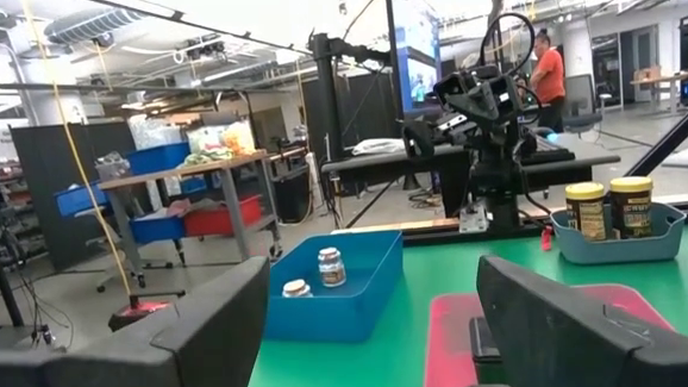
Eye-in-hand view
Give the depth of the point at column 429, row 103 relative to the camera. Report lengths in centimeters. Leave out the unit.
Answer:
136.8
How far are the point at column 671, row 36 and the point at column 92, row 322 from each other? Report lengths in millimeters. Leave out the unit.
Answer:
6474
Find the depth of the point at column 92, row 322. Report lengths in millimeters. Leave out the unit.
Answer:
2928
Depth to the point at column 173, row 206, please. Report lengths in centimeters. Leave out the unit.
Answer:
364.2
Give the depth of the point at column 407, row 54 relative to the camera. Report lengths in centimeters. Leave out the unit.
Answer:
115.9
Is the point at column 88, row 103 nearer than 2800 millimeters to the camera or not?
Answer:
Nope
